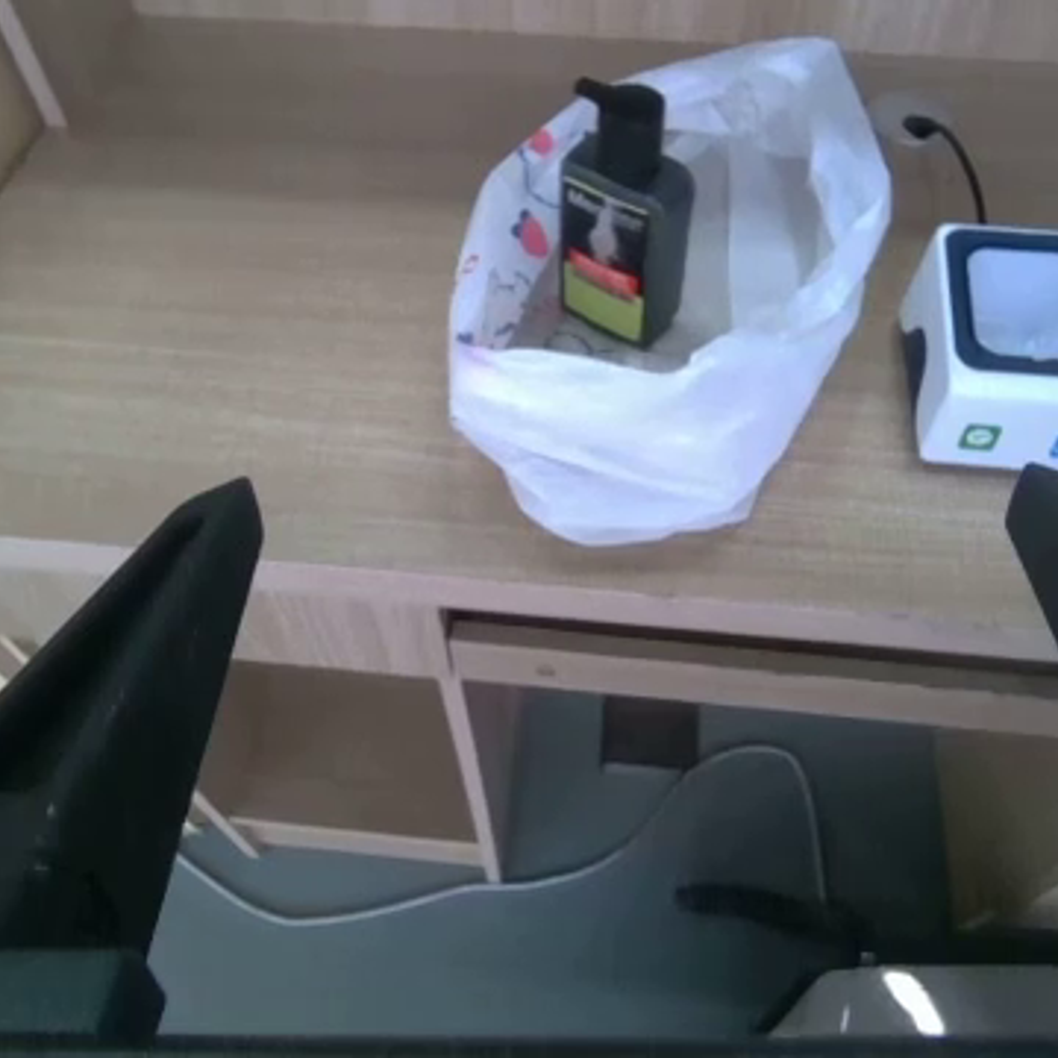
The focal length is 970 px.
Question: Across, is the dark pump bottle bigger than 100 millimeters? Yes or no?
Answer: No

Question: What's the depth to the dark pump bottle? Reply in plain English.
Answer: The dark pump bottle has a depth from the camera of 455 millimeters.

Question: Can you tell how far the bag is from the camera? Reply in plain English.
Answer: Looking through the camera, the bag is about 407 millimeters away.

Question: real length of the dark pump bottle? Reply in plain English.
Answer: Along its longest axis, the dark pump bottle measures 128 millimeters.

